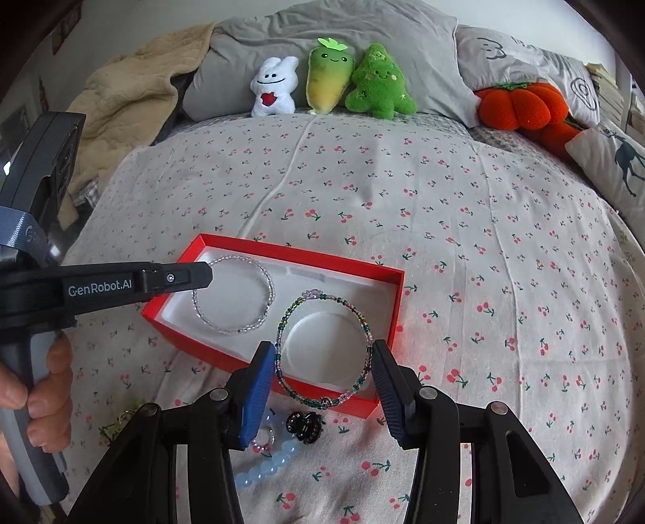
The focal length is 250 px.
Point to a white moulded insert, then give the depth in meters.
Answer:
(384,309), 0.164 meters

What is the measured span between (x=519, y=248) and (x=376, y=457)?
0.924ft

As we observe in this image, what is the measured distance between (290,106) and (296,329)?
1.818 feet

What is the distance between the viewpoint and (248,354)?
0.505 feet

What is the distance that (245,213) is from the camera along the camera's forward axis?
287 millimetres

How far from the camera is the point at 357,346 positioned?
15.4 cm

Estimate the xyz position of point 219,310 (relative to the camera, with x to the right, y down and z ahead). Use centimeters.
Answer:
(-7.8, 2.1, 17.5)

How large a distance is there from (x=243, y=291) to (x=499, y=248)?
277mm

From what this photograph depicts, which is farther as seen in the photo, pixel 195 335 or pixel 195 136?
pixel 195 136

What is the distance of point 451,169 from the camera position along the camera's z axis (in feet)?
0.983

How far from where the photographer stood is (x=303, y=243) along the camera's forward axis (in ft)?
0.830

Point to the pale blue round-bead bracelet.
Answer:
[264, 466]

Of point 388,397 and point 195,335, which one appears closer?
point 388,397

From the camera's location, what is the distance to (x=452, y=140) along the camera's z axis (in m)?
0.333

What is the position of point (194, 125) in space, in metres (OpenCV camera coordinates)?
(-0.434, -0.530, 0.625)

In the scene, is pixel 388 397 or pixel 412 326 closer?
pixel 388 397

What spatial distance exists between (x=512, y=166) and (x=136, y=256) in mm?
604

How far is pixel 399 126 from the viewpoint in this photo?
0.353 metres

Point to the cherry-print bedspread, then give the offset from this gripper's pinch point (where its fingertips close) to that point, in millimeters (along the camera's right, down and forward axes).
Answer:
(483,225), offset (201, -109, 133)

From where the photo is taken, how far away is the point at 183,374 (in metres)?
0.178
